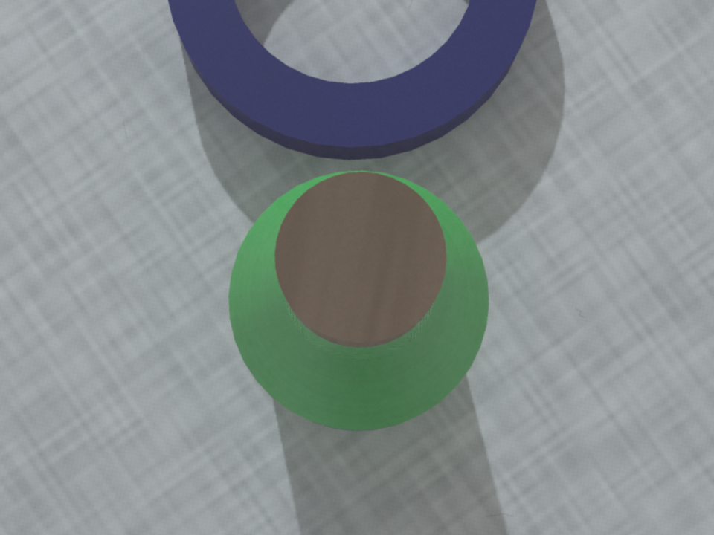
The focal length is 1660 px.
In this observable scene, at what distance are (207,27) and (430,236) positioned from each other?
232mm

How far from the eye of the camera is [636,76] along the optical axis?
52.7 cm

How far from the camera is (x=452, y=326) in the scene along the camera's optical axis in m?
0.357

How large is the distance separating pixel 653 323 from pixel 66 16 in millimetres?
210

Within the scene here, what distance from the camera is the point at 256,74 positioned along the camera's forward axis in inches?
19.77

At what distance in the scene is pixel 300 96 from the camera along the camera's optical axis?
1.645ft

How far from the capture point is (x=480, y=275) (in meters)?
0.376

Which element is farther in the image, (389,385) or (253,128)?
(253,128)

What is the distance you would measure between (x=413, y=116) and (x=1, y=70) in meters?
0.134

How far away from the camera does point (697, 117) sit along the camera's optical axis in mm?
526

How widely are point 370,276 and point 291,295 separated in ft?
0.046

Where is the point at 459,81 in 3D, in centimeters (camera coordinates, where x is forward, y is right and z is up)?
(50.2, 3.1, 5.6)

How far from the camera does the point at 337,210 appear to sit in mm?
289

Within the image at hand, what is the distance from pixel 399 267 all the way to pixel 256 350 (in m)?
0.087

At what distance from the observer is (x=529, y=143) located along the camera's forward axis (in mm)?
525

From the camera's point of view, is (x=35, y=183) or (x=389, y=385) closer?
(x=389, y=385)

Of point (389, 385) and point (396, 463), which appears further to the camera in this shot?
point (396, 463)

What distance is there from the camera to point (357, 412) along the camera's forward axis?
14.46 inches

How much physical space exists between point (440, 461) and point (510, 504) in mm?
25

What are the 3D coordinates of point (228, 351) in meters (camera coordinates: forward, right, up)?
(0.518, -0.040, -0.026)

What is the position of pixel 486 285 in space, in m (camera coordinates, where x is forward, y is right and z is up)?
(0.380, 0.030, -0.004)
